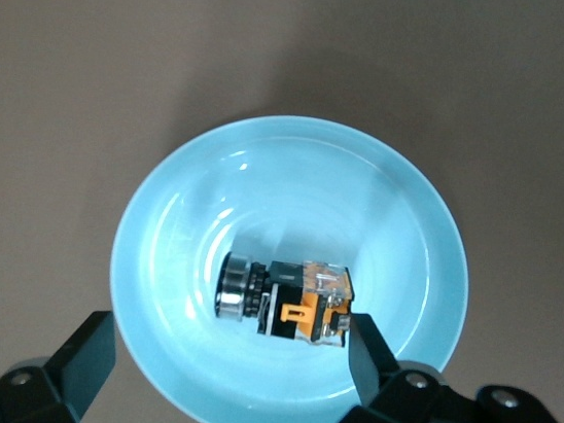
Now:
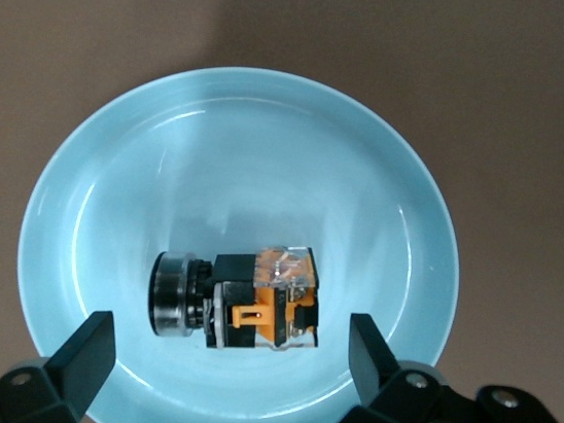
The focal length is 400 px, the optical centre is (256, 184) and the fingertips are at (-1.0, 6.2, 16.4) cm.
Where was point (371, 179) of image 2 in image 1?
[401, 214]
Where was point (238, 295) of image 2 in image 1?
[288, 295]
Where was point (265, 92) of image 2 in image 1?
[315, 134]
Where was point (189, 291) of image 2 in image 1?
[249, 287]
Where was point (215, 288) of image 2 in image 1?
[273, 287]
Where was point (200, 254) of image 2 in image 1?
[257, 258]
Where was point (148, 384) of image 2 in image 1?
[193, 358]
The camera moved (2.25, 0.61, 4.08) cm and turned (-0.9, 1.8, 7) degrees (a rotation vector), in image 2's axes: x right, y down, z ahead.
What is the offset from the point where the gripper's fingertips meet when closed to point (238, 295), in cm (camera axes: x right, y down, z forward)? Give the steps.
Same point in image 1: (288, 295)
Lens distortion: small
Corrected for the turn = (288, 295) rotated by (0.9, -1.8, -7) degrees = (288, 284)
Disparity in x = 288 - 238 = 50 px
Pixels from centre = 288 - 256 = 32 px
Depth = (focal length × move right - pixels from centre × move ahead) / disparity = (400 × 2.25 - 32 × 4.08) / 50 = (900 - 130.56) / 50 = 769.44 / 50 = 15.4 cm
Right of the camera = (x - centre x) × depth / focal length = (238 - 256) × 15.4 / 400 = -0.7 cm
Down from the camera = (y - centre y) × depth / focal length = (295 - 184) × 15.4 / 400 = 4.3 cm
From the fingertips = (right, down, depth) - fingertips = (-0.7, 4.3, 15.4) - (-1.0, 6.2, 16.4) = (0.3, -1.9, -1.0) cm
Between the fingers? no
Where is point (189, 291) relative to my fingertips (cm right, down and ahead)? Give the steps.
Same point in image 1: (249, 287)
Lens distortion: small
Corrected for the turn = (249, 287) rotated by (0.9, -1.8, -7) degrees = (249, 281)
Disparity in x = 249 - 189 = 60 px
Pixels from centre = 249 - 256 = -7 px
Depth = (focal length × move right - pixels from centre × move ahead) / disparity = (400 × 2.25 - (-7) × 4.08) / 60 = (900 - (-28.56)) / 60 = 928.56 / 60 = 15.5 cm
Right of the camera = (x - centre x) × depth / focal length = (189 - 256) × 15.5 / 400 = -2.6 cm
Down from the camera = (y - centre y) × depth / focal length = (291 - 184) × 15.5 / 400 = 4.1 cm
From the fingertips = (right, down, depth) - fingertips = (-2.6, 4.1, 15.5) - (-1.0, 6.2, 16.4) = (-1.6, -2.1, -0.9) cm
Between the fingers? no
